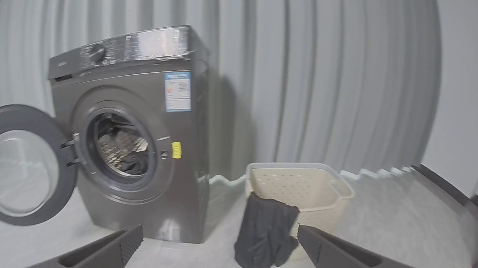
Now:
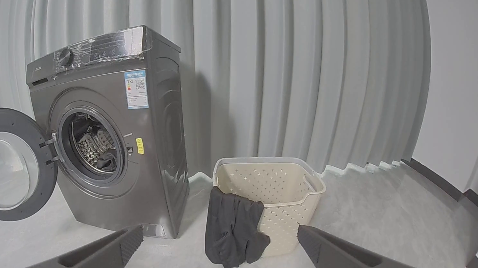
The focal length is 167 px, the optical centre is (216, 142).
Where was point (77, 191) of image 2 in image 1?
[97, 194]
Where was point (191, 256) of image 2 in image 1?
[218, 261]
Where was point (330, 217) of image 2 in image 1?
[348, 221]
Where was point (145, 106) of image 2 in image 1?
[187, 109]
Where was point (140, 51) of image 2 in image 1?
[185, 52]
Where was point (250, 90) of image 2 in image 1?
[273, 95]
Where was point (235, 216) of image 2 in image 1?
[273, 221]
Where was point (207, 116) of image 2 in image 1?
[230, 120]
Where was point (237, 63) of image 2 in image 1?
[261, 68]
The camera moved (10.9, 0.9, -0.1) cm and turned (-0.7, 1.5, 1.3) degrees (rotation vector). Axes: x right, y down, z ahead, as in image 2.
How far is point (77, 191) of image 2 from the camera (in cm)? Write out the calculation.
Same point in image 1: (97, 194)
Lens distortion: too large to triangulate
Depth by eye ≈ 61.6 cm
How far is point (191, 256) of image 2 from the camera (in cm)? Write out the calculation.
Same point in image 1: (218, 261)
Lens distortion: too large to triangulate
Depth by eye ≈ 62.5 cm
